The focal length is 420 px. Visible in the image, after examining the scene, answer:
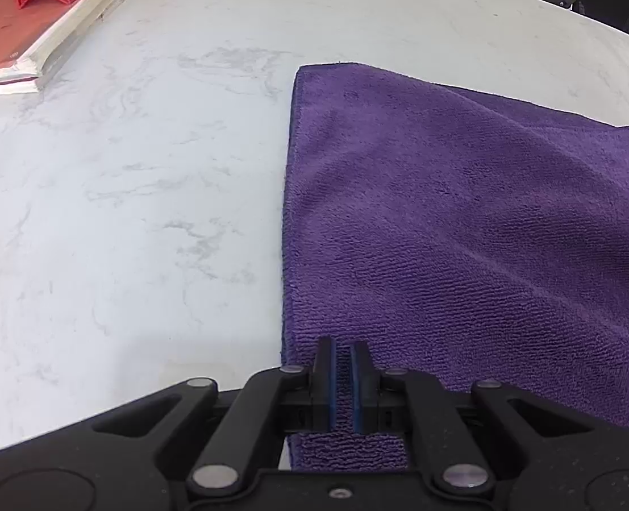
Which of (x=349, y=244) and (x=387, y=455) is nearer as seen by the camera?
(x=387, y=455)

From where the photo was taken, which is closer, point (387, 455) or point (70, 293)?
point (387, 455)

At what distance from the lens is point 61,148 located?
0.23 meters

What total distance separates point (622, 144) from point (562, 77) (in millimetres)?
99

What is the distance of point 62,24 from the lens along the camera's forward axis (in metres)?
0.27

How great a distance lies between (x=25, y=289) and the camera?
18.0cm

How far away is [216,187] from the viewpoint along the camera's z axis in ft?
0.72

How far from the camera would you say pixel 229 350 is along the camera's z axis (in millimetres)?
175

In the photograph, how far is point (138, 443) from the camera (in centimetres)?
6.5

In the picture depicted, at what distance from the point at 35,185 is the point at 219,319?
0.15m

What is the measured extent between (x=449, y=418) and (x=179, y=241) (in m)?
0.16

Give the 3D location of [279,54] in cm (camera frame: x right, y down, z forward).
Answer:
(-2.8, -15.1, 29.5)

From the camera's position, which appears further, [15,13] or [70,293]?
[15,13]

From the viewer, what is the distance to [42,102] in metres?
0.26

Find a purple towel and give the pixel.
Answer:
[490, 248]

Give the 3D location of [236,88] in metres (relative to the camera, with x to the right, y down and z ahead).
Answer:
(-0.054, -0.112, 0.268)

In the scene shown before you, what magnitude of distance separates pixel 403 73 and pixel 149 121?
7.27 inches

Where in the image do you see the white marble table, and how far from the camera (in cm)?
(104, 204), 21.0 cm

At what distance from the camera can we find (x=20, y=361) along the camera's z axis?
0.16m
